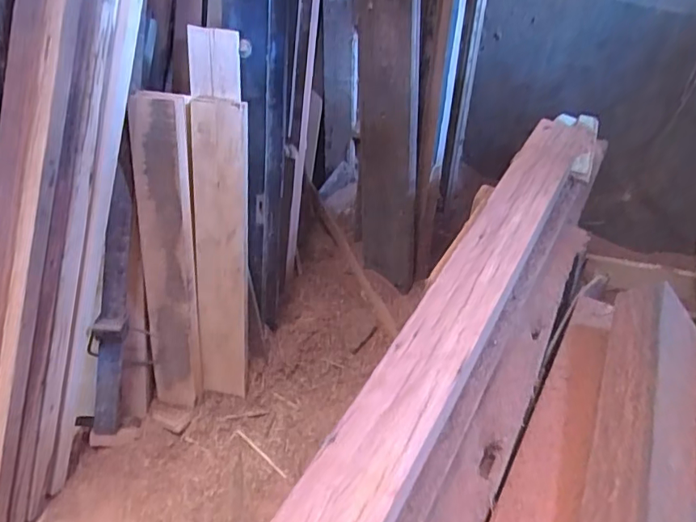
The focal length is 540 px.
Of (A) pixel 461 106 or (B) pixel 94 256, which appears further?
(A) pixel 461 106

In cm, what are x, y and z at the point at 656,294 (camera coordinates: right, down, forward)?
(45.1, 4.9, 78.6)

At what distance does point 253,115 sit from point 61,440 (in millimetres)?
890

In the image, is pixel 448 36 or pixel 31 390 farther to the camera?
pixel 448 36

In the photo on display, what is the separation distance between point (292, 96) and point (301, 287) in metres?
0.55

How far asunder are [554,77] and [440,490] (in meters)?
1.39

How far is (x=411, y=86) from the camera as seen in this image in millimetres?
1330

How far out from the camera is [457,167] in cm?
172.7

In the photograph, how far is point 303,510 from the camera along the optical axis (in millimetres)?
430

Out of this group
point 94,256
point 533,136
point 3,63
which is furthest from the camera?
point 94,256

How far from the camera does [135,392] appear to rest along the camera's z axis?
1.33m

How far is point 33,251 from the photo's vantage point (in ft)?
3.47

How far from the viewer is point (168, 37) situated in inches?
59.46

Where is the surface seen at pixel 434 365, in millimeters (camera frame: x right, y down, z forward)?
(88, 107, 550)

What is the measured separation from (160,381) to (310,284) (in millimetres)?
512

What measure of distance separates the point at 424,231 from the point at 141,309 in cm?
77.6

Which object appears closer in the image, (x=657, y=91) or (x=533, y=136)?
(x=533, y=136)

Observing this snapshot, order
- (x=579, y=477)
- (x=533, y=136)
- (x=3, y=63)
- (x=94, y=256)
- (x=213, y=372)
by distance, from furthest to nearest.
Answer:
(x=213, y=372) → (x=94, y=256) → (x=3, y=63) → (x=533, y=136) → (x=579, y=477)

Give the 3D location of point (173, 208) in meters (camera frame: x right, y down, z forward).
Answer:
(-0.382, -0.114, 1.177)

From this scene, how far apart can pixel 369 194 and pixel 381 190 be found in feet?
0.27

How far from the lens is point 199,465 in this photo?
1.30m

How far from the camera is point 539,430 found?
0.73 meters

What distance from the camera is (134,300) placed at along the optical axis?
1263 mm
